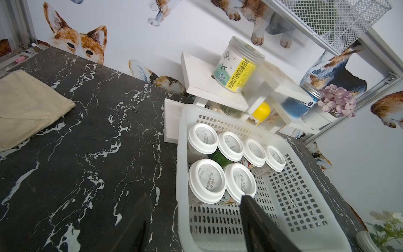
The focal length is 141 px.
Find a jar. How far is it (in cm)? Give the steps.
Location: (237, 68)
Edges: (221, 56), (250, 75)
Span in pixels = sqrt((250 - 221)**2 + (75 - 56)**2) = 35 px
Real span ~ 7.5 cm
Distance = focal length * real span / span in pixels = 141 * 7.5 / 35 = 30.2 cm
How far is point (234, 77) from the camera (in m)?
0.308
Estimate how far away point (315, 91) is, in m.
0.374
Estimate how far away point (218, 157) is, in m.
0.329
